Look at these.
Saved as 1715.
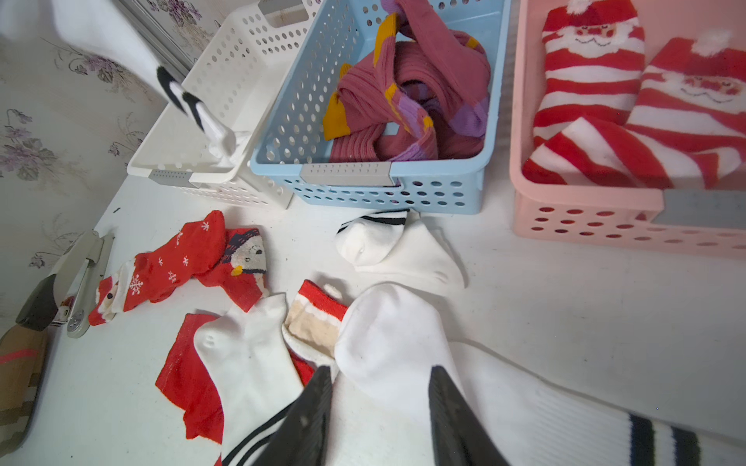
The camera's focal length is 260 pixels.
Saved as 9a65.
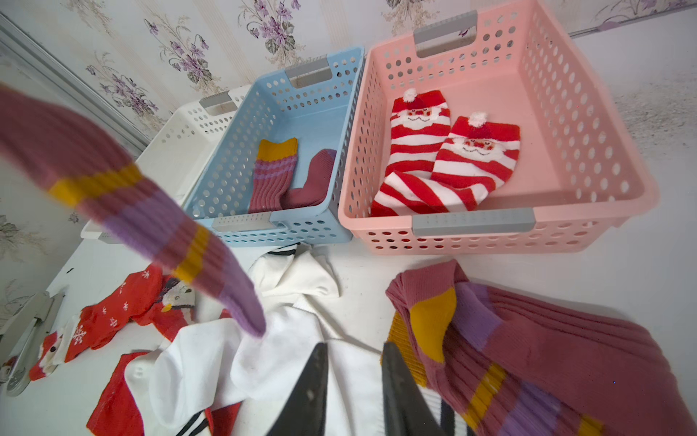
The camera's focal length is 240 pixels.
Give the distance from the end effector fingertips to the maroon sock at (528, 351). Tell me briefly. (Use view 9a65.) Approximately 14.0 cm.
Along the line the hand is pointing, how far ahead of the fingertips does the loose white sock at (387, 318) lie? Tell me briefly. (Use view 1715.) Estimated 10.4 cm.
